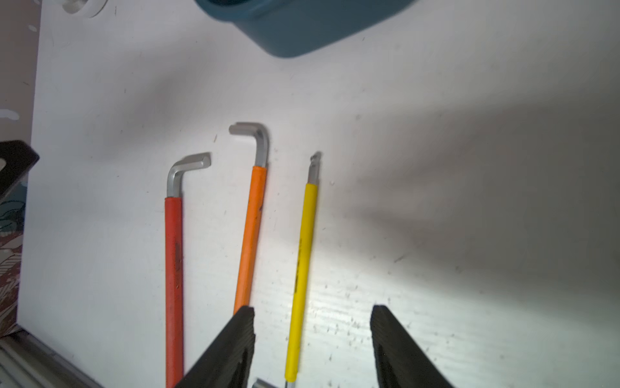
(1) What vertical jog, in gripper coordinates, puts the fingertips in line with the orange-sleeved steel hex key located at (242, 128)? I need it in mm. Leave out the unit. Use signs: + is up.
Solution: 50
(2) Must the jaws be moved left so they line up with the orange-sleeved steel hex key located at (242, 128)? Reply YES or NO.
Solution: YES
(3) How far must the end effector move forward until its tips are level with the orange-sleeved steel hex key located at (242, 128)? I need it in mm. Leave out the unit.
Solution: 127
